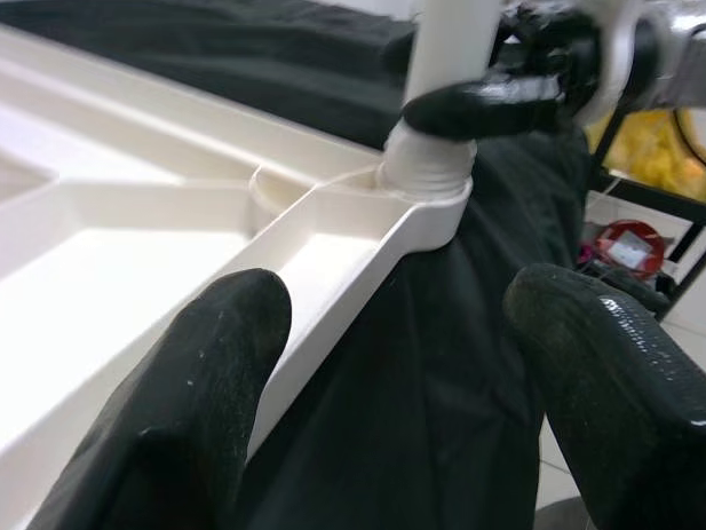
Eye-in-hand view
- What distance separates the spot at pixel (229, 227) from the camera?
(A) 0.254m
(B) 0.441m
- (A) 0.254m
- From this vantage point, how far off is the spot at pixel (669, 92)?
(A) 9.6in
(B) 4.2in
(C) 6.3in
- (A) 9.6in
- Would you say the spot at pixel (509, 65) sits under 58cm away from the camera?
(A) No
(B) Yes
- (B) Yes
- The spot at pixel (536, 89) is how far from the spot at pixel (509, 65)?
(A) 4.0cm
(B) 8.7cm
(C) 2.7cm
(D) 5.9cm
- (C) 2.7cm
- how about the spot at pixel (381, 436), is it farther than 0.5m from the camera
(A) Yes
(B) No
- (B) No
